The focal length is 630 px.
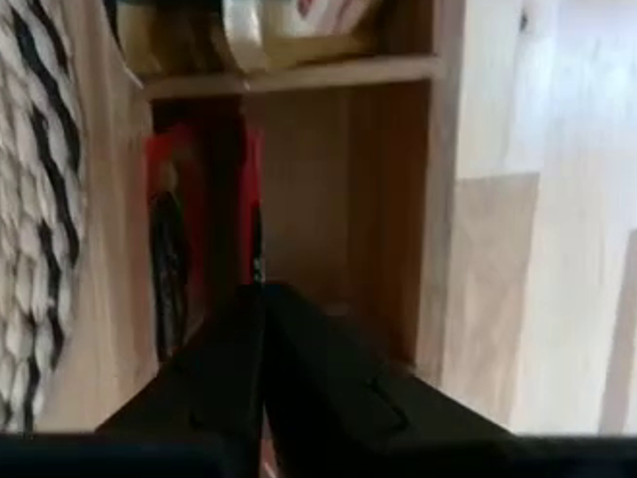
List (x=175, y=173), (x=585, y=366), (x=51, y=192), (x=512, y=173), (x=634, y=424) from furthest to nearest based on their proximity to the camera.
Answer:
(x=634, y=424), (x=585, y=366), (x=512, y=173), (x=51, y=192), (x=175, y=173)

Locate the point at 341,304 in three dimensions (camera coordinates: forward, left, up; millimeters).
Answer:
(196, -6, -20)

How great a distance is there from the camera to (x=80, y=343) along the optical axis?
172mm

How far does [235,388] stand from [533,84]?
0.177 m

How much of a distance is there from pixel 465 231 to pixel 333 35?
11.2 cm

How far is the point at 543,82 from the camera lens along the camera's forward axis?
0.215 metres

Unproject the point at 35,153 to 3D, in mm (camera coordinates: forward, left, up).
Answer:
(150, 72, 22)

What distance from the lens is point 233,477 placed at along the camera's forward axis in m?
0.037

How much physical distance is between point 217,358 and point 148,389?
0.011 metres

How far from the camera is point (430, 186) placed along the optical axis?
0.505 ft

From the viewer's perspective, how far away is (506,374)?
0.811ft

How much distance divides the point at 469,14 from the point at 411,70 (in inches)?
2.75

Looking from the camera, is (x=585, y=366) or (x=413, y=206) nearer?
(x=413, y=206)

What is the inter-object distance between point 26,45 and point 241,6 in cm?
7.7

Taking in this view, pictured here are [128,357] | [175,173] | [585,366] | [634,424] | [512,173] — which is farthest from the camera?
[634,424]

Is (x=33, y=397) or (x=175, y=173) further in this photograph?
(x=33, y=397)

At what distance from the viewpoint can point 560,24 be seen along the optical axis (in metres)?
0.211

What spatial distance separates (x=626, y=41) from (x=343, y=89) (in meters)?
0.107

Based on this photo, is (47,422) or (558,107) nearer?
(47,422)

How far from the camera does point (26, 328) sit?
0.162 meters

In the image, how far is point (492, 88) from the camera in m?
0.207

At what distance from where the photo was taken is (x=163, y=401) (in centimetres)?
6.5

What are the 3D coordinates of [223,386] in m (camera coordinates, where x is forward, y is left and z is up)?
(0.069, 0.011, -0.016)
